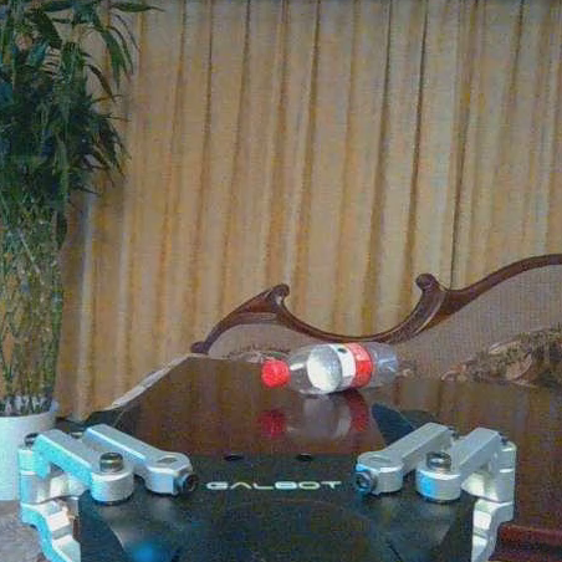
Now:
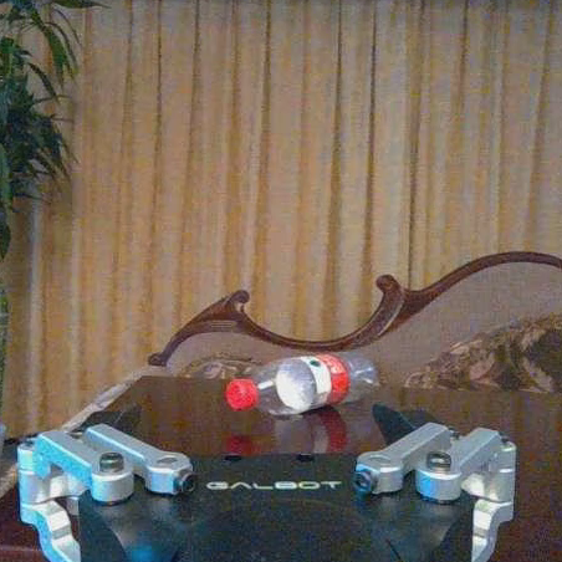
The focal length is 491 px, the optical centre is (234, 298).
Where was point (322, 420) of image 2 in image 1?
[347, 402]
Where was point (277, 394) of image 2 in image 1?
[307, 376]
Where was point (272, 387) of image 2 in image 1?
[303, 369]
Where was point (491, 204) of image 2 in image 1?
[541, 205]
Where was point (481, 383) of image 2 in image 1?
[517, 384]
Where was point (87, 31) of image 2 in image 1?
[143, 33]
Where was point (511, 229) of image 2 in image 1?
[561, 231]
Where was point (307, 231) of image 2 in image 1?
[350, 228]
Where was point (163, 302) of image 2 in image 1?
[207, 294]
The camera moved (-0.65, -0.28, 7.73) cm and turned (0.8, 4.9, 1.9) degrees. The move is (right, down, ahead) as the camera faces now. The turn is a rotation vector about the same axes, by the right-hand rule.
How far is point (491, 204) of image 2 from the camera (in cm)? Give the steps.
Same point in image 1: (541, 205)
Lens distortion: small
Corrected for the turn = (541, 205) rotated by (-0.8, -4.9, -1.9) degrees = (482, 207)
Parallax in x = 482 - 491 = -9 px, too small to triangulate
Depth by eye ~ 235.1 cm
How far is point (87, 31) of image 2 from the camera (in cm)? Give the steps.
Same point in image 1: (143, 33)
Lens distortion: small
Corrected for the turn = (143, 33) rotated by (-0.8, -4.9, -1.9) degrees = (91, 40)
Parallax in y = 40 - 31 = 9 px, too small to triangulate
Depth by eye ~ 238.9 cm
